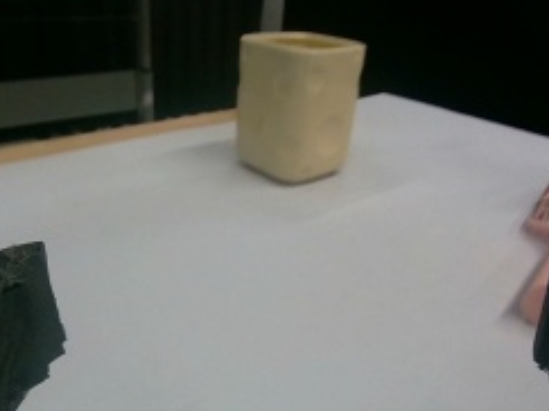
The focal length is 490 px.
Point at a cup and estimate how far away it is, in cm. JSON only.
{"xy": [299, 68], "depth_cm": 36.4}
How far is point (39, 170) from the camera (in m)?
0.405
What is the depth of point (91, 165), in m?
0.419
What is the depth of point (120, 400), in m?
0.204
